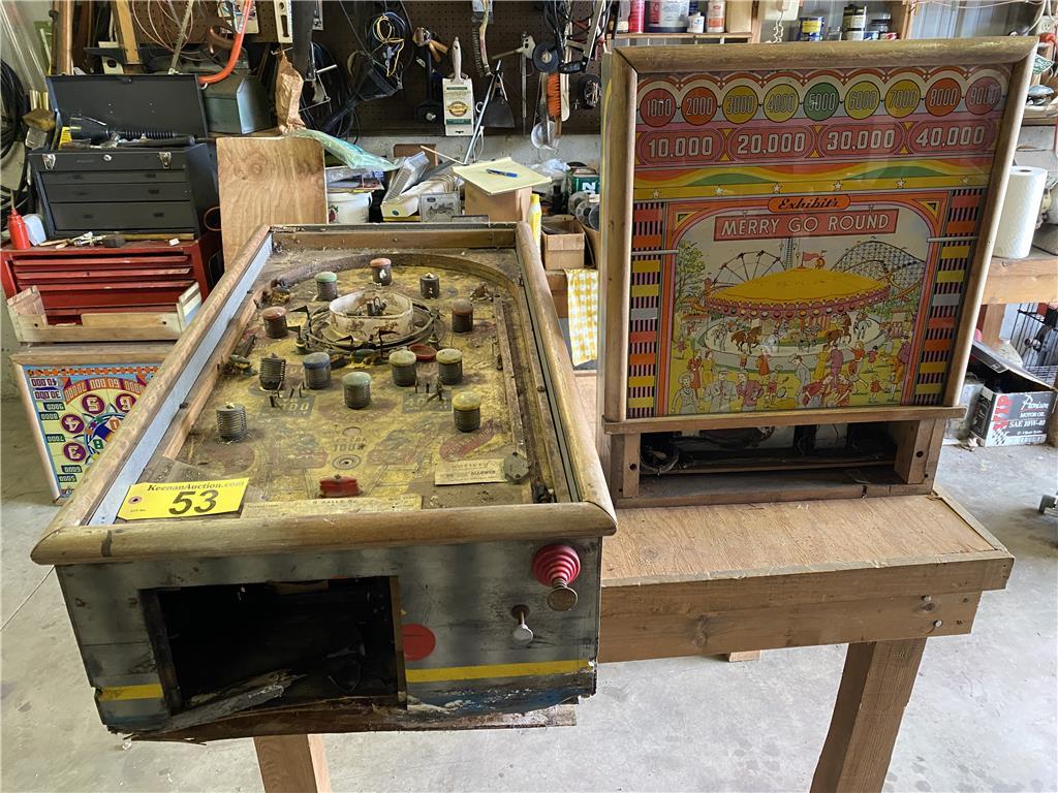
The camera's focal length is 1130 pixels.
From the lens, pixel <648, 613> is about 157.2 cm away.
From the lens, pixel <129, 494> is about 148.7 cm away.
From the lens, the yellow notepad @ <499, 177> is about 259.4 cm away.
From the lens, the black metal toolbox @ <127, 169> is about 268.8 cm away.
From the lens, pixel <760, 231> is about 153.6 cm away.
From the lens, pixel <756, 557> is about 157.9 cm away.
